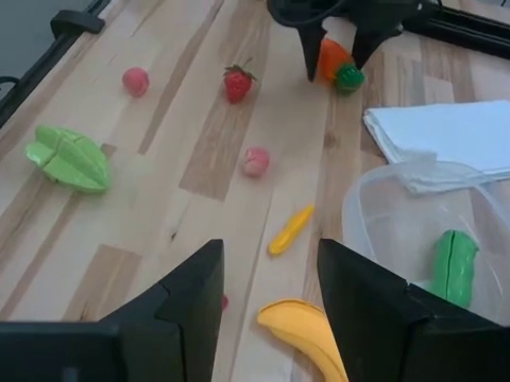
Operator: Can you estimate how wide the glossy green toy vegetable located at (64, 153) actually is, in inches? Just the number.
Robot: 1.8
Operator: how far is the yellow toy banana located at (293, 318) from the glossy green toy vegetable located at (64, 153) in real life
Report lengths in inches. Just the number.
Robot: 9.0
Operator: What distance is the yellow toy banana located at (293, 318) from the camera at, in inches? Just the number.
Robot: 10.2
